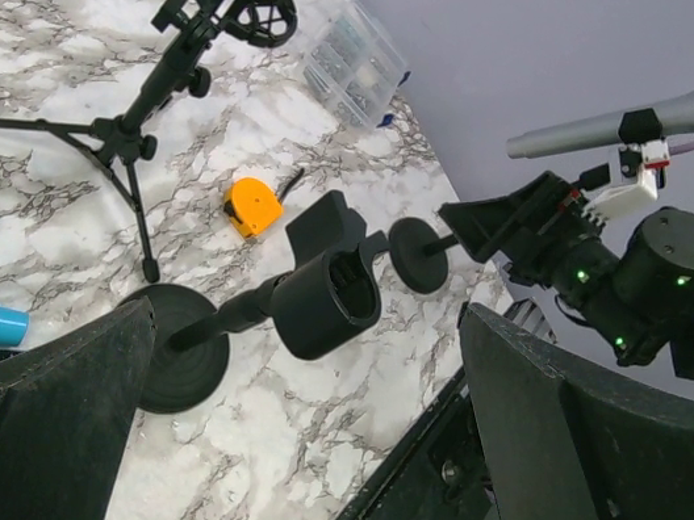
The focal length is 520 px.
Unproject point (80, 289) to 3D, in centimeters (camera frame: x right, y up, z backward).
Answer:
(-21.3, -2.4, -40.2)

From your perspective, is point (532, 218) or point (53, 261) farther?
point (532, 218)

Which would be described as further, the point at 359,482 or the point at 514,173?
the point at 514,173

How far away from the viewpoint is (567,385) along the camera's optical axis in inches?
3.47

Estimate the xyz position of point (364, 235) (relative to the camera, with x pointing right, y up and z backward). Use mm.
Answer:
(10, 14, -300)

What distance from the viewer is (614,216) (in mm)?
467

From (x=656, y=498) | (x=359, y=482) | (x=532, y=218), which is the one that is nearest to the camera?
(x=656, y=498)

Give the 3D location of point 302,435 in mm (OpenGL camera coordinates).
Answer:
(-43, -171, -502)

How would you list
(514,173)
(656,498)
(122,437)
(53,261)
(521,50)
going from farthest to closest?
(514,173) > (521,50) > (53,261) > (122,437) > (656,498)

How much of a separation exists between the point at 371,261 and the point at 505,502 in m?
0.180

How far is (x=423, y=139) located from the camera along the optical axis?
2.775 feet

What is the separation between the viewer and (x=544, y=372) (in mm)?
95

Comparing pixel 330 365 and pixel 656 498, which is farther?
pixel 330 365

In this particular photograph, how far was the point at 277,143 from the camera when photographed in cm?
61.0

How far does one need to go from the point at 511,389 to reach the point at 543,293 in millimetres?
839

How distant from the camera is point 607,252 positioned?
17.63 inches

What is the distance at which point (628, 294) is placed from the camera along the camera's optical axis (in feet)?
1.293

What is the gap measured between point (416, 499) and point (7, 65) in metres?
0.585

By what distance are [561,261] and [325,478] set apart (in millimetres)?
301

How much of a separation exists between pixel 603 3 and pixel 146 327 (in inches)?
29.88

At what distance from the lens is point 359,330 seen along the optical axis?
250 mm

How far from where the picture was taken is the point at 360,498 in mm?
525

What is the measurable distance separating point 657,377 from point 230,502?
0.683 meters
